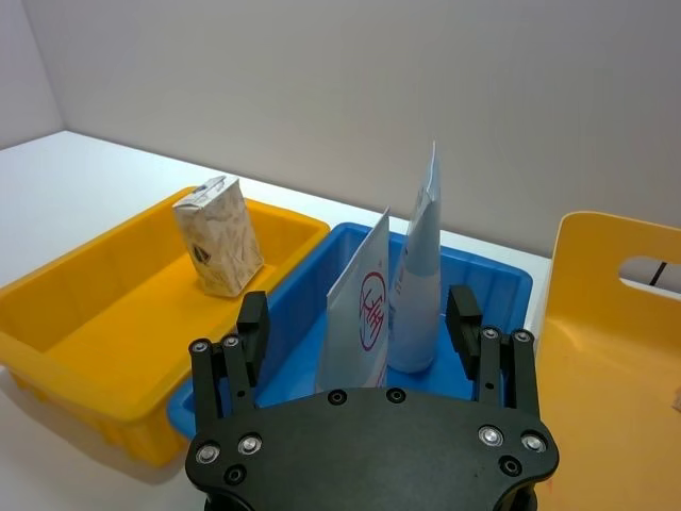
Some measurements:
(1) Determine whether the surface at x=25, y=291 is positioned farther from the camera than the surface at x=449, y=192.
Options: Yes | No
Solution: No
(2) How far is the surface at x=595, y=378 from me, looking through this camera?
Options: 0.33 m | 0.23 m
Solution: 0.33 m
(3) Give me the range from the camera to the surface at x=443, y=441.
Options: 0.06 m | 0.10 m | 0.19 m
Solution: 0.10 m
